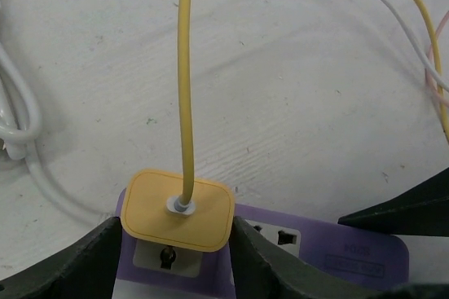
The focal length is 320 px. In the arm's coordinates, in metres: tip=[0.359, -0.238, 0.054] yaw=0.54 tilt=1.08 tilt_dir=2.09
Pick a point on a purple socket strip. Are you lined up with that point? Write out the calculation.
Purple socket strip: pixel (370, 260)
Spot straight below the gripper: (175, 222)
Gap right in the picture ~ 0.102 m
Gap up in the picture ~ -0.018 m
Picture right, in the arm's axes = (cos(yaw), sin(yaw)) = (cos(0.54), sin(0.54)) = (0.858, 0.514)
Picture up, in the arm's axes = (-sin(yaw), cos(yaw)) = (-0.514, 0.858)
Move = gap right * picture right + gap up * picture up = 0.102 * (0.858, 0.514) + (-0.018) * (-0.514, 0.858) = (0.097, 0.037) m
New position = tip + move = (0.359, -0.238) + (0.097, 0.037) = (0.456, -0.201) m
Length of the move = sqrt(0.097**2 + 0.037**2) = 0.104 m
Lined up (within 0.02 m)? 0.104 >= 0.02, so no
